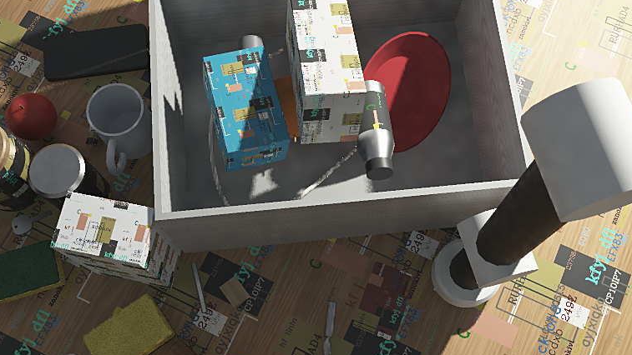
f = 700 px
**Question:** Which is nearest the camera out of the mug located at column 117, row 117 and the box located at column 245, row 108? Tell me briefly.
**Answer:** The box is in front.

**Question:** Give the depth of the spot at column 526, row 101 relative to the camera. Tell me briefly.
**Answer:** About 0.945 m from the camera.

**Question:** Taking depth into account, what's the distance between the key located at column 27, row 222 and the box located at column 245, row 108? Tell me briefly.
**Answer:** Roughly 0.348 m.

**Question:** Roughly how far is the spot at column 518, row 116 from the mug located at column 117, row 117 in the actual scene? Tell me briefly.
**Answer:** About 0.517 m apart.

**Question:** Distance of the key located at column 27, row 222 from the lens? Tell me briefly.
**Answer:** About 0.890 m from the camera.

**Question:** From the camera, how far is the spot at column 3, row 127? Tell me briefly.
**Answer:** 0.815 m or so.

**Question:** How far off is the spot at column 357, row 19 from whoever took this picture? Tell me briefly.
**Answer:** 0.947 m.

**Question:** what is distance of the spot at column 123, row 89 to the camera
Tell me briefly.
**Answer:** Roughly 0.869 m from the viewpoint.

